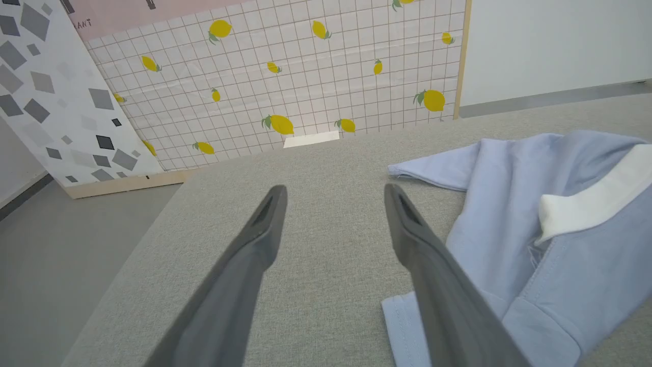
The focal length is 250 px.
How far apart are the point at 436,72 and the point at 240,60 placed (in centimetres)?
68.7

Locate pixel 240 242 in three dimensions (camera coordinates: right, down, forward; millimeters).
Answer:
(-26, 21, 77)

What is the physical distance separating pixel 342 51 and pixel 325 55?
0.056 metres

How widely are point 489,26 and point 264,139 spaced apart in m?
1.005

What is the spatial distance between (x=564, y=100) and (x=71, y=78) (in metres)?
2.072

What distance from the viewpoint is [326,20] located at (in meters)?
0.775

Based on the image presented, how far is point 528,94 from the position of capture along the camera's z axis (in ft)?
3.673

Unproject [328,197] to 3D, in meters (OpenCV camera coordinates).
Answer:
(0.005, 0.030, 0.331)

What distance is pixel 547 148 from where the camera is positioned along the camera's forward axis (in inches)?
11.40

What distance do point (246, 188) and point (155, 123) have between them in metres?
0.819

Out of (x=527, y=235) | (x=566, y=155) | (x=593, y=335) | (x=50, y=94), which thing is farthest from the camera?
(x=50, y=94)

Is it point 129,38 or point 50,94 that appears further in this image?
point 50,94

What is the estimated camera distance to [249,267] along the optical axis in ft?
0.235

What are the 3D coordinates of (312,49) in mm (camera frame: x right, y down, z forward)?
(-43, -416, 824)

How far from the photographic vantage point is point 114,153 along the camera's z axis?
1029 mm

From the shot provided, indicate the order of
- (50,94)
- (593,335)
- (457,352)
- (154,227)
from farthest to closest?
1. (50,94)
2. (154,227)
3. (593,335)
4. (457,352)

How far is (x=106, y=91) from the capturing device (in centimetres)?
87.5

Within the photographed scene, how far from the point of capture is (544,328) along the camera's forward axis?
175 millimetres

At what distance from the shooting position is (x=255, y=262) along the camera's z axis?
7.5cm

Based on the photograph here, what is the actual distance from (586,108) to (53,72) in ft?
4.961

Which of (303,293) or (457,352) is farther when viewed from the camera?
(303,293)

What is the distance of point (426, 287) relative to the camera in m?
0.069

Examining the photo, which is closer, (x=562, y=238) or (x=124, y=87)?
(x=562, y=238)
